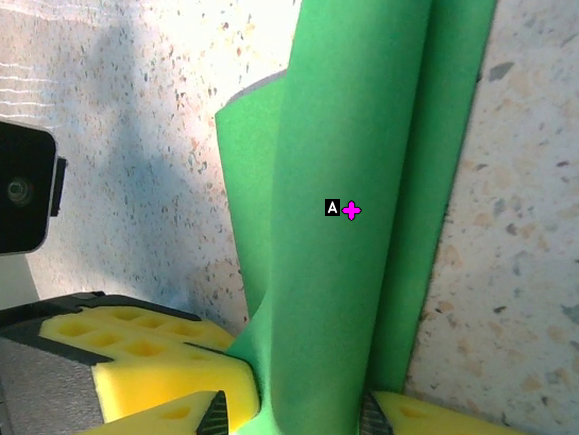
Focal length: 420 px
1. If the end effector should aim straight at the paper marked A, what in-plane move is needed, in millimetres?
Right: 10 millimetres; up: 47 millimetres
